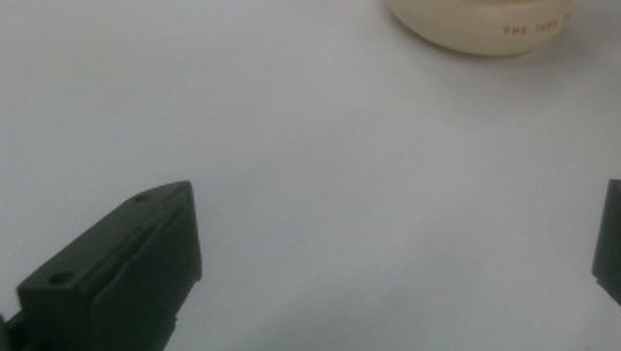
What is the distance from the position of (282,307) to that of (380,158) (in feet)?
0.23

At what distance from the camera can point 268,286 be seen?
0.14 metres

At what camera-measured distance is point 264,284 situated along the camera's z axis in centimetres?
14.1

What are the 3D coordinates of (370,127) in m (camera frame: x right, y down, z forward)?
(0.026, -0.020, 0.186)

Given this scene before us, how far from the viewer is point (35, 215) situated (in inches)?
6.21

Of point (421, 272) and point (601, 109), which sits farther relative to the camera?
point (601, 109)

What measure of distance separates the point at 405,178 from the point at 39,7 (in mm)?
208

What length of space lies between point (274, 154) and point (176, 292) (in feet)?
0.32

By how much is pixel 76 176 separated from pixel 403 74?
0.472ft

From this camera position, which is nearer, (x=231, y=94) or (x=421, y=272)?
(x=421, y=272)

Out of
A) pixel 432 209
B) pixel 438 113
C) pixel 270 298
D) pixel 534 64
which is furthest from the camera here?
pixel 534 64

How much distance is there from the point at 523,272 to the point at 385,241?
4.8 centimetres

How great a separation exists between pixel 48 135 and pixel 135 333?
13.9cm

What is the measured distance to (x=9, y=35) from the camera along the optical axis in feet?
0.73

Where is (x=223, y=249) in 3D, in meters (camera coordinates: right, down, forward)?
(-0.028, 0.024, 0.149)

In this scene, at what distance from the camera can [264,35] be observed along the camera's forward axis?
0.23 m

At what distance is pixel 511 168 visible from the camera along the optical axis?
0.17 metres

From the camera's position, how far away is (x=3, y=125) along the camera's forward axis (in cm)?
18.5

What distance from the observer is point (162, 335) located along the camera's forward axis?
7.8 cm

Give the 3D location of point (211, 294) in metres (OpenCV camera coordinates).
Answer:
(-0.030, 0.036, 0.139)

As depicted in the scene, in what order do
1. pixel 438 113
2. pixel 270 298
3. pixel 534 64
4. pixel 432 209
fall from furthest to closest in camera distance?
pixel 534 64, pixel 438 113, pixel 432 209, pixel 270 298

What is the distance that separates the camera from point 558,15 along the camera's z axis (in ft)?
0.67
